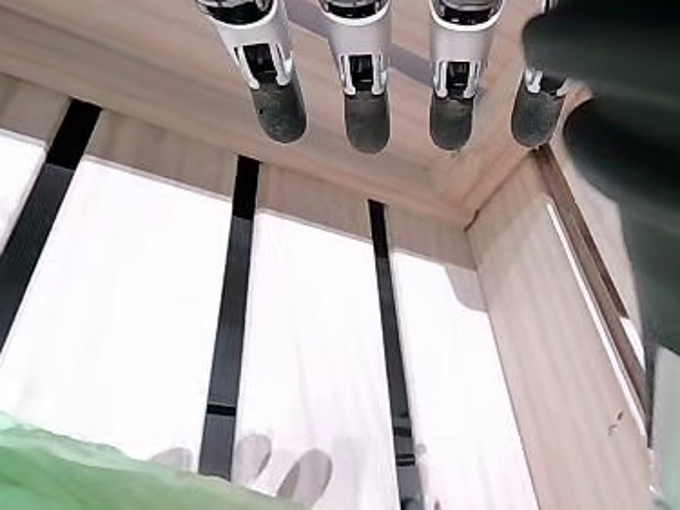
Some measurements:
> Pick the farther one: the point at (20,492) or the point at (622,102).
The point at (20,492)
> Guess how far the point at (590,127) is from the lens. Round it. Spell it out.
Six centimetres
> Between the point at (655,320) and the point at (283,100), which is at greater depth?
The point at (283,100)
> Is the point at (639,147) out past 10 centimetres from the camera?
No
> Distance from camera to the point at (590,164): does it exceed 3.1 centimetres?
Yes
